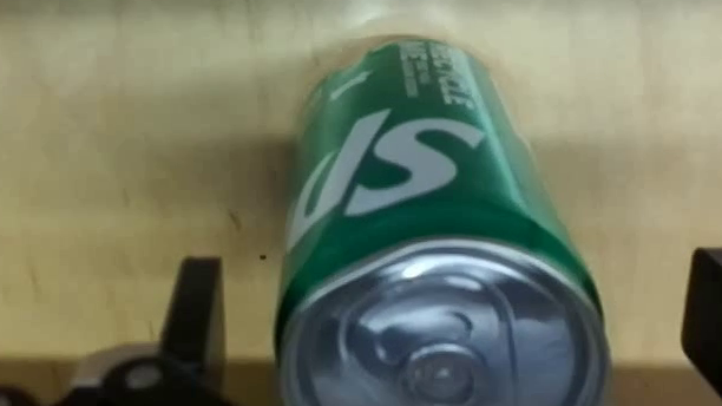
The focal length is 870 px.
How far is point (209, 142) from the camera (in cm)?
23.9
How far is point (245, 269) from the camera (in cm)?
25.6
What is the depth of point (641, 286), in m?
0.250
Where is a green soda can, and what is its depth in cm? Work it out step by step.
Location: (428, 205)
Endpoints: (281, 276), (570, 239)
Size in the image = √((570 − 281)² + (276 − 239)²) = 291 px
Actual size ≈ 5.0 cm
Distance from the camera = focal length × actual size / size in the image = 870 × 5.0 / 291 = 14.9 cm
